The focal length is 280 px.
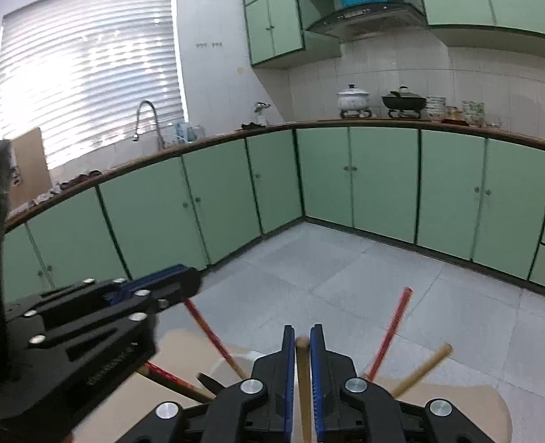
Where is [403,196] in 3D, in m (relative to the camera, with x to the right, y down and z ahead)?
(0.747, -0.165, 1.448)

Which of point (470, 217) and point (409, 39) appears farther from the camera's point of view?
point (409, 39)

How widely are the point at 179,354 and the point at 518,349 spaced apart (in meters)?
1.205

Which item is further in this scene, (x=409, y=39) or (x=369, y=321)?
(x=409, y=39)

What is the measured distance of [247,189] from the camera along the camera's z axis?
5.778ft

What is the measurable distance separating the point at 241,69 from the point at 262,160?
0.998m

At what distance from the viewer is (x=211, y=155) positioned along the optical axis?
5.034 feet

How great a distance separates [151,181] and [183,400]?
122.6 centimetres

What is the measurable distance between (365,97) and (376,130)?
1.383 ft

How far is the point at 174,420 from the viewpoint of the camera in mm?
58

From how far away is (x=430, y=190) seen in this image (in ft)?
4.269

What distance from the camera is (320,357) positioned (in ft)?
0.292

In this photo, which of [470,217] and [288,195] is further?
[288,195]

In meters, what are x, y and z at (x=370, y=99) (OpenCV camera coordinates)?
(0.737, -0.992, 1.916)

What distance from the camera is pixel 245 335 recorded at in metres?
1.104

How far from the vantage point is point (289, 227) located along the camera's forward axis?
2114 millimetres

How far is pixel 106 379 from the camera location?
68 millimetres
